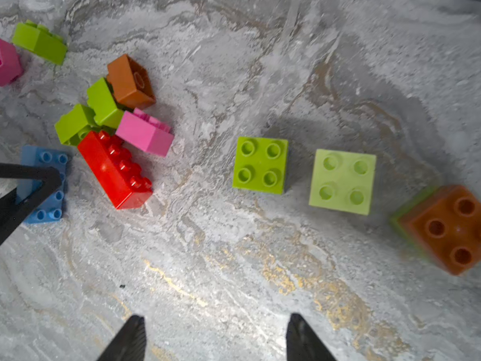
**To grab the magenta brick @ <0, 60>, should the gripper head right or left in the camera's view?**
left

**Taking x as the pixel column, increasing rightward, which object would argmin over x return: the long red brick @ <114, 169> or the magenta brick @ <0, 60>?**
the magenta brick

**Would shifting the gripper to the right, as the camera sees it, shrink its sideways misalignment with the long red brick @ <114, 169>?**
no

